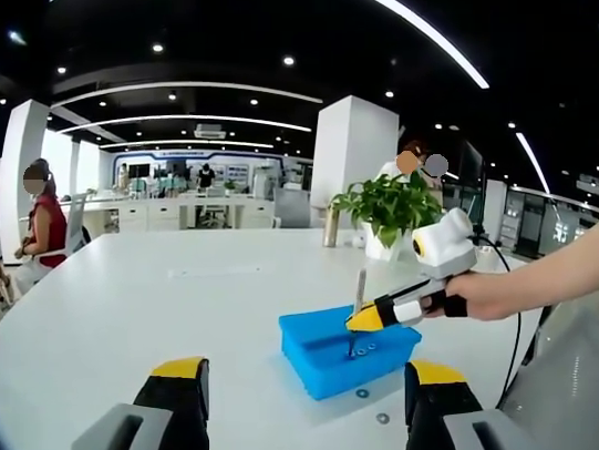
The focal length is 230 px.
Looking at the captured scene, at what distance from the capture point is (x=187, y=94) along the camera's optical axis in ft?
10.92

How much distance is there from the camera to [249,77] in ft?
9.45

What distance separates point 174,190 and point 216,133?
1596mm

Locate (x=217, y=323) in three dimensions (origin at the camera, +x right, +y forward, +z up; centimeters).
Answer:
(-14.2, 35.8, -16.4)

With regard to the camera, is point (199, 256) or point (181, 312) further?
point (199, 256)

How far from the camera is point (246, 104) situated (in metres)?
4.01

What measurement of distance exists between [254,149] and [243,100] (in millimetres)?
1455

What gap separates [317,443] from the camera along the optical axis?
153 mm

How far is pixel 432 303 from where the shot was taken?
23.2cm

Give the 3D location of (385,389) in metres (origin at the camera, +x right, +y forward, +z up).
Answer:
(0.108, 0.227, -0.206)

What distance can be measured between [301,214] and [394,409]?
2.67m

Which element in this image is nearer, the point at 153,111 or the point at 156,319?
the point at 156,319

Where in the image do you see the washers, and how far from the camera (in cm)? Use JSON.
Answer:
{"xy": [361, 394], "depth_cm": 22.3}

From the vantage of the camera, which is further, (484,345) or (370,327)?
(484,345)

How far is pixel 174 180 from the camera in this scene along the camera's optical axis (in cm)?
471.2

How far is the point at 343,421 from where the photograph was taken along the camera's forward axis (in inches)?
7.14

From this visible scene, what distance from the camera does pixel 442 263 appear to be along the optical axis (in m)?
0.23

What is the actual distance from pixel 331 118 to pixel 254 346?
362.1cm
